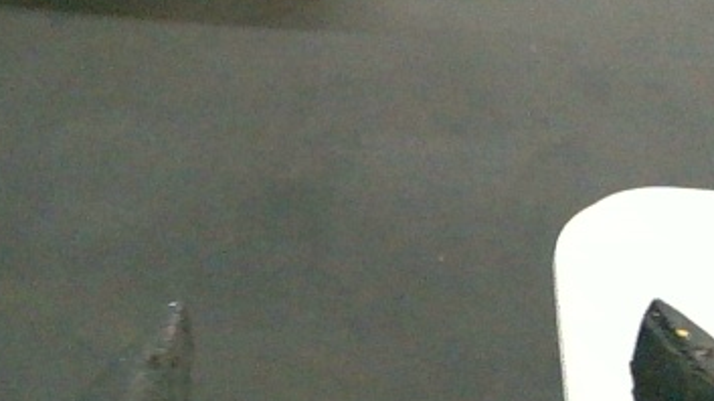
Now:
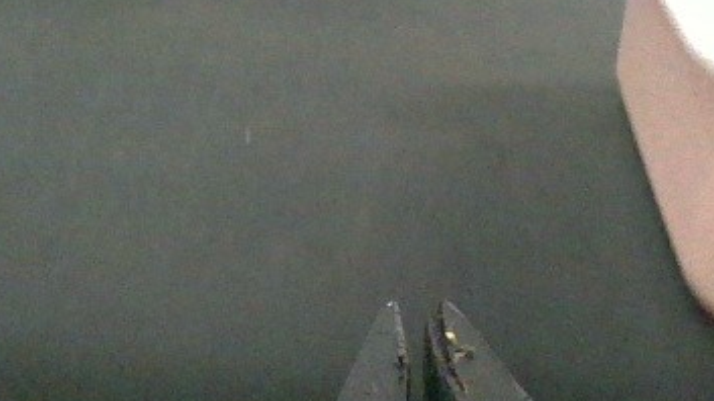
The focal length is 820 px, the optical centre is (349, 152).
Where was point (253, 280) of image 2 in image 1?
out of view
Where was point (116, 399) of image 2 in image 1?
out of view
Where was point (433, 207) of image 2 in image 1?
out of view
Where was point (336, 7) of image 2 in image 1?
[229, 271]
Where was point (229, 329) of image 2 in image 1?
out of view
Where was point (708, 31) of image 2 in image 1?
out of view
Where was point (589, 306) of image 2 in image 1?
out of view
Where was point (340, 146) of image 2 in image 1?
out of view
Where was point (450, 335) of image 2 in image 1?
out of view
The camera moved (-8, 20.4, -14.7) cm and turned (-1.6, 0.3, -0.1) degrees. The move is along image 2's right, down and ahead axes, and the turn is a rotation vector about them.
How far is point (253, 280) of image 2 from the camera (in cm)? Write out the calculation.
Match in image 1: out of view, so can't triangulate
Depth by eye ≈ 43.4 cm
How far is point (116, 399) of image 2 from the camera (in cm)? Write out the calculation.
Match in image 1: out of view, so can't triangulate
Depth by eye ≈ 38.5 cm
